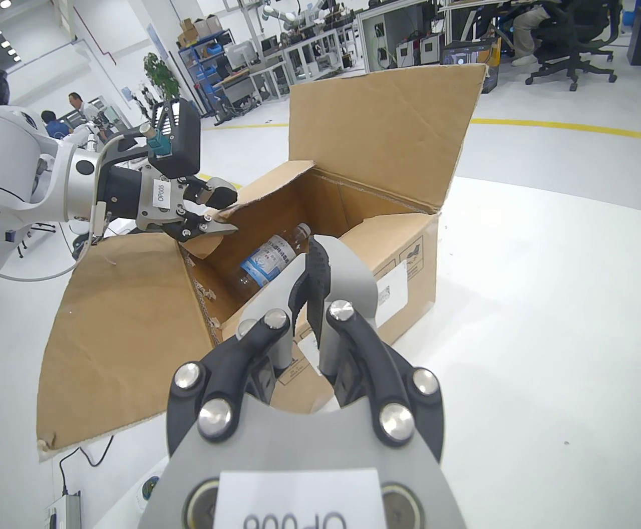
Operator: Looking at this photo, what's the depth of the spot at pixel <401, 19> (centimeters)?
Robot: 269.4 cm from the camera.
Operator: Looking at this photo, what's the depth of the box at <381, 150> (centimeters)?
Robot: 26.1 cm from the camera.
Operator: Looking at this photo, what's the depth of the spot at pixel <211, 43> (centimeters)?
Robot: 428.6 cm from the camera.
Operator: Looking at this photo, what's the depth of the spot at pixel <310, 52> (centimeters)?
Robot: 422.1 cm from the camera.
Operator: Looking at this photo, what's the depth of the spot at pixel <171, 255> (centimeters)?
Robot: 29.6 cm from the camera.
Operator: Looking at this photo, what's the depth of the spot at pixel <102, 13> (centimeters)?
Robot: 424.4 cm from the camera.
